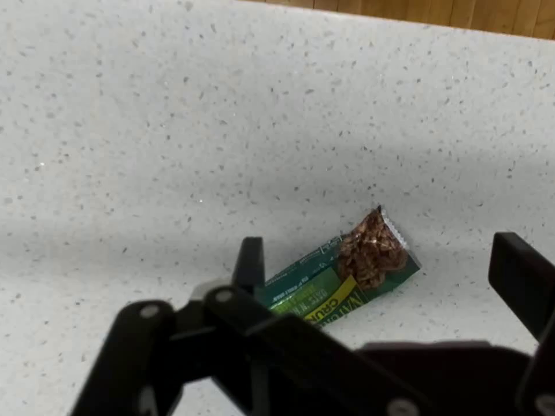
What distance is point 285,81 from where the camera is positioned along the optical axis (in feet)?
0.721

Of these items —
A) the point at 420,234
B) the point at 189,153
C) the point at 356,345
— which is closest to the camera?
the point at 189,153

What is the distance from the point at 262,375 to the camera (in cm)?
9.5

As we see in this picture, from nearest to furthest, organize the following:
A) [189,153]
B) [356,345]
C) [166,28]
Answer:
[166,28] → [189,153] → [356,345]

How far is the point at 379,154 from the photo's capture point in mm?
237

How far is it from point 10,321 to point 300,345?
227mm

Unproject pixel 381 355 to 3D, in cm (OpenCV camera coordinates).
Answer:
(2.3, 3.2, 9.1)

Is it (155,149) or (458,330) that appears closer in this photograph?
(155,149)

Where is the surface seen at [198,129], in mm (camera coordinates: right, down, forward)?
(-41, -41, 224)

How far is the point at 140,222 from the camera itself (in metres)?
0.237

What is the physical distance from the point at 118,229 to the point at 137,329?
0.147 m

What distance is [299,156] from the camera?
233mm

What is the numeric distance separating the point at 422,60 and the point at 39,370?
11.17 inches

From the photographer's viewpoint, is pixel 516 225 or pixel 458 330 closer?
pixel 516 225

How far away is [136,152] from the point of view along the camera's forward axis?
22.5 cm

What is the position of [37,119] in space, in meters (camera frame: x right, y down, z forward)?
(-0.119, -0.044, 0.215)

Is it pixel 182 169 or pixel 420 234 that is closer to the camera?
pixel 182 169

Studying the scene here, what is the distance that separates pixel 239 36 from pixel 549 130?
18.7 cm

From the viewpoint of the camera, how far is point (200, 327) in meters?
0.109

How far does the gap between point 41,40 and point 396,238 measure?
8.19 inches

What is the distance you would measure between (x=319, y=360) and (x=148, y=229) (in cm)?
17.6

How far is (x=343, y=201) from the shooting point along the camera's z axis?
0.801ft

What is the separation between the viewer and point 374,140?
234 mm
